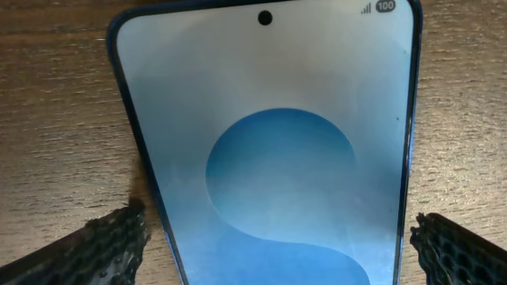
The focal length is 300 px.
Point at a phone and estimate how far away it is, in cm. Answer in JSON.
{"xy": [266, 79], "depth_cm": 7.3}
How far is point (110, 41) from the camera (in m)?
0.069
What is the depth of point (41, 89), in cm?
7.9
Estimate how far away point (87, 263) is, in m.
0.072
